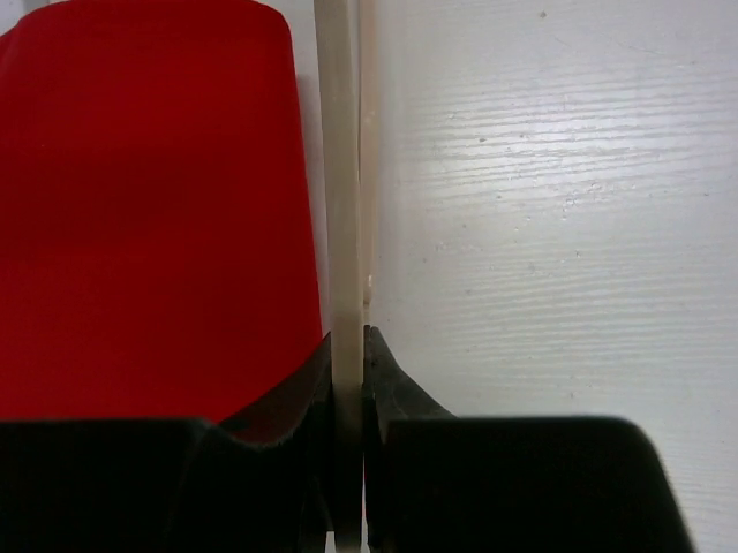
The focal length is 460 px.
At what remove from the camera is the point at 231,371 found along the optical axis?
0.195 meters

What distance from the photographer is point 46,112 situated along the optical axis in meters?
0.196

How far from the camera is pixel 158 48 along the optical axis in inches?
7.60

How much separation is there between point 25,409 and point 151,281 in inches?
3.09

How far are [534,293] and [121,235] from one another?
0.614ft

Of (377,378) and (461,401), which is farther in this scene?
(461,401)

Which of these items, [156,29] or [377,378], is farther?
[156,29]

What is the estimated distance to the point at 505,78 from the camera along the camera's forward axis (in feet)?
0.717

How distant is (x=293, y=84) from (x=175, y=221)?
8.0 cm

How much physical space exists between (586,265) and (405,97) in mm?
120

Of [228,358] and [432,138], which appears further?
[432,138]

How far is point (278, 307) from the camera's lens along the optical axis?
0.650ft

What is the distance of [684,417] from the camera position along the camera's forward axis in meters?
0.202

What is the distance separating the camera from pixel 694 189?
0.665 ft

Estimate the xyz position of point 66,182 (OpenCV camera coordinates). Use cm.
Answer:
(-13.2, -4.2, 19.4)

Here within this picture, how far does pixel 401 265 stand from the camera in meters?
0.228

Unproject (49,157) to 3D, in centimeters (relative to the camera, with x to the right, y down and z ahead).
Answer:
(-13.9, -5.3, 19.5)
